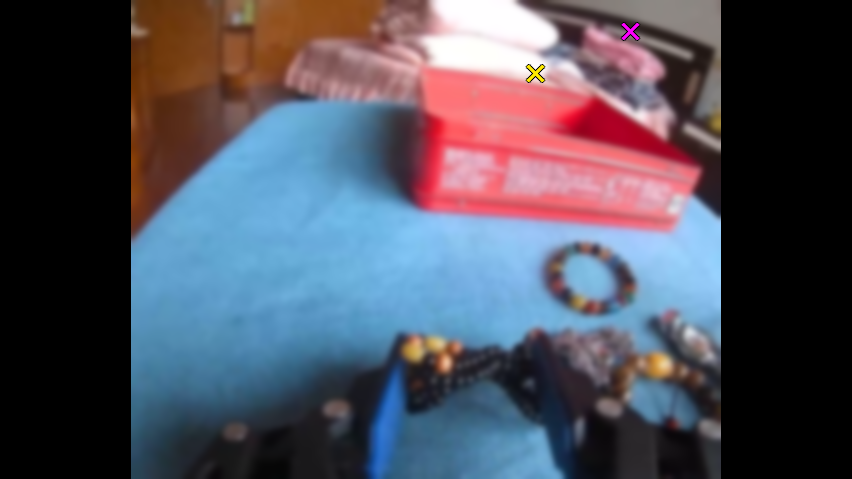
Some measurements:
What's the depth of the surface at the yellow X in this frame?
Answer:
1.33 meters.
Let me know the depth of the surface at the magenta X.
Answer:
1.99 meters.
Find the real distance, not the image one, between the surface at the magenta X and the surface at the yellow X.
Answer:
1.53 meters.
